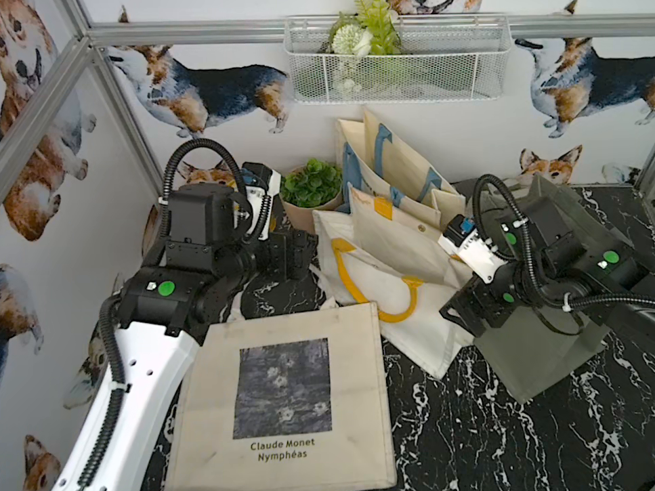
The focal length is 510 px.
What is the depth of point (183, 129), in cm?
112.8
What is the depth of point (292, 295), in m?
1.052
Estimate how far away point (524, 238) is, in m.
0.583
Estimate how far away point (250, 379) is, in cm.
91.7
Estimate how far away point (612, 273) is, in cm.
51.6
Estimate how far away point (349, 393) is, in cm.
88.8
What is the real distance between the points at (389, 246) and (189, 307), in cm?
55.5
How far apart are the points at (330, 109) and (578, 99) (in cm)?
53.9
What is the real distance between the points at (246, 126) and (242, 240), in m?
0.607
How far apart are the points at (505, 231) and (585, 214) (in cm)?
28.0
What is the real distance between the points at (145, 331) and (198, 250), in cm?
9.7
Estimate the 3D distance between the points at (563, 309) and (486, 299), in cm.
14.6
